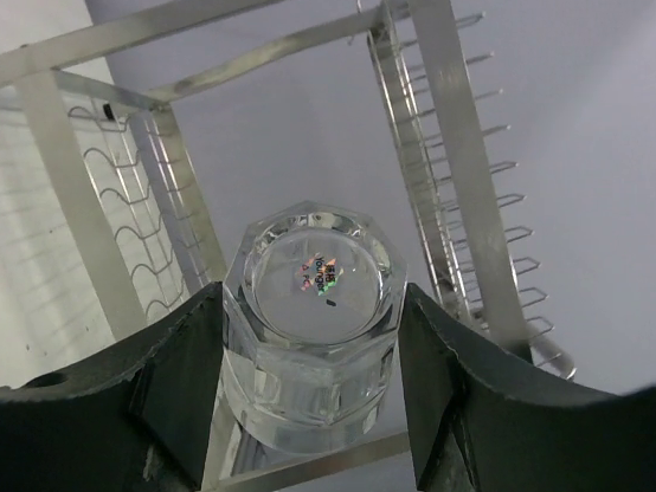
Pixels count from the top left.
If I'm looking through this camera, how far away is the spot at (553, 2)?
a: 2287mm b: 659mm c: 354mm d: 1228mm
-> b
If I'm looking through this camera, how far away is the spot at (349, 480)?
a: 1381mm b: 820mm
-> b
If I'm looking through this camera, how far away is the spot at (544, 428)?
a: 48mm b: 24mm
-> a
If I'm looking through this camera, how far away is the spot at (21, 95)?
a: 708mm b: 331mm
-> b
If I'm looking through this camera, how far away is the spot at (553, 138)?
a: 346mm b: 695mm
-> b
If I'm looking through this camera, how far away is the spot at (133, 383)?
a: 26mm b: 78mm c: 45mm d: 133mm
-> b
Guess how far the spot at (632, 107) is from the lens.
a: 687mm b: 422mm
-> a
